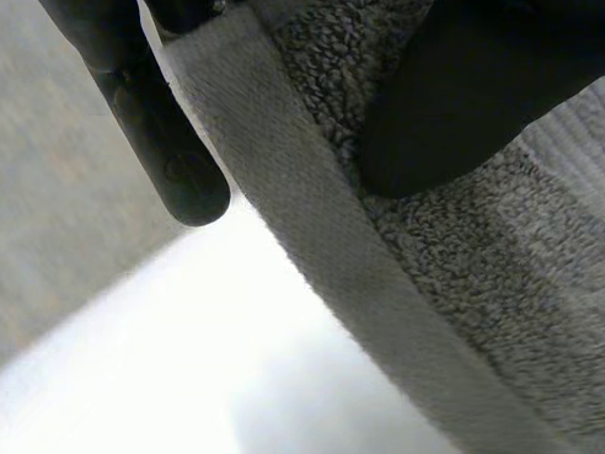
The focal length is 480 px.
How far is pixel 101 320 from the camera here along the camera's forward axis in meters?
0.554

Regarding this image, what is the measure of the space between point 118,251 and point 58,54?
23.6 centimetres

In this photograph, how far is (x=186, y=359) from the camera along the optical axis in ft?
1.327

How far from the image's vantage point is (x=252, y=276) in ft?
1.496

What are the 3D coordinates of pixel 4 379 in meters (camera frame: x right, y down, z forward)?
(-0.340, 0.174, 0.566)

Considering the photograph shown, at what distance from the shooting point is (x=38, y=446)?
16.63 inches

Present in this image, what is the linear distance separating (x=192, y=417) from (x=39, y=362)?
0.300m

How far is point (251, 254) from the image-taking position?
19.34 inches

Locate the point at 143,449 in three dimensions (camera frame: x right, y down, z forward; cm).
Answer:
(-11.2, 15.8, 34.8)

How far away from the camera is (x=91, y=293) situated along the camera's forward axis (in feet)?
2.016

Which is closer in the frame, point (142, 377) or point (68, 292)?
point (142, 377)

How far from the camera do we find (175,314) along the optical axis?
1.565ft

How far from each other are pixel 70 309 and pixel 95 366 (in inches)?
6.21

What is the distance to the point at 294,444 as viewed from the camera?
28.2cm

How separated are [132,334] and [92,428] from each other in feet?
0.356

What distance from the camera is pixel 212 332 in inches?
16.43

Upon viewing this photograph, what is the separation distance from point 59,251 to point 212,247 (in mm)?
189

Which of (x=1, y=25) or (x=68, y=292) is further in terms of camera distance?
(x=68, y=292)

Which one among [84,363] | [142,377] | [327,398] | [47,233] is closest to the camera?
[327,398]

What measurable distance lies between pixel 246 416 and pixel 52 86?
0.426 m

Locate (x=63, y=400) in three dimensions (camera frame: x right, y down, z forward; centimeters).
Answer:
(-22.3, 16.2, 46.1)

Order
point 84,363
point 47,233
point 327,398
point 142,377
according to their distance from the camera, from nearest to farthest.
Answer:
point 327,398, point 142,377, point 84,363, point 47,233
